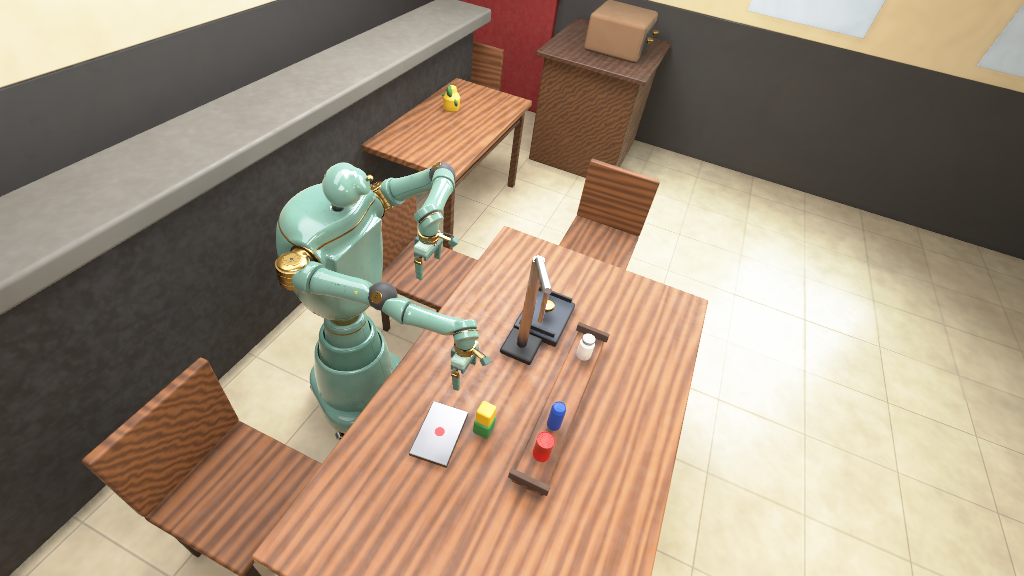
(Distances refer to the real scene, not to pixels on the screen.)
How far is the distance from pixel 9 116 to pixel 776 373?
424.6 centimetres

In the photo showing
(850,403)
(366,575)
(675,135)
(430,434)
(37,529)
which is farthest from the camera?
(675,135)

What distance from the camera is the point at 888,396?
3141mm

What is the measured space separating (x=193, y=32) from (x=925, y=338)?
16.930 ft

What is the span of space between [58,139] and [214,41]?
1034mm

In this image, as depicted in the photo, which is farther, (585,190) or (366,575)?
(585,190)

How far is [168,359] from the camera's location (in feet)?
7.58

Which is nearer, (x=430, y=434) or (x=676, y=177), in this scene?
(x=430, y=434)

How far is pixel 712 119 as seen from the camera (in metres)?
4.72

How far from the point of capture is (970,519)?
2.62 m

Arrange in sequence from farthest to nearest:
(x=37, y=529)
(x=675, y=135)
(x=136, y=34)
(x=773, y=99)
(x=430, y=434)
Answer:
(x=675, y=135) > (x=773, y=99) > (x=136, y=34) > (x=37, y=529) > (x=430, y=434)

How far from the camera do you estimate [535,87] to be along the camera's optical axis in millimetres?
5136

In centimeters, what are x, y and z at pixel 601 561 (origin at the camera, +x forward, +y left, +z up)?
(153.9, -27.6, -84.5)

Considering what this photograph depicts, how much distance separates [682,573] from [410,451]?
57.68 inches

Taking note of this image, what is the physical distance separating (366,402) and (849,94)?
449.7 centimetres

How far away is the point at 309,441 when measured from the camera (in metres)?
2.51

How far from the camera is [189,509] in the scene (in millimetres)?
1812

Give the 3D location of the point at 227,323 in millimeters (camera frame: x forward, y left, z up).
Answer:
(2579, 1472, -184)

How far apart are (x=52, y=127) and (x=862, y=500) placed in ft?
14.69

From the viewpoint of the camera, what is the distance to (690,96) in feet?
15.33

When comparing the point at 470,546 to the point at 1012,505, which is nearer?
the point at 470,546

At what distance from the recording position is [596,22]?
385.6 centimetres

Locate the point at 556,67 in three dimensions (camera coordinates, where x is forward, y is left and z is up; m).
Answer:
(3.997, -0.357, 1.769)
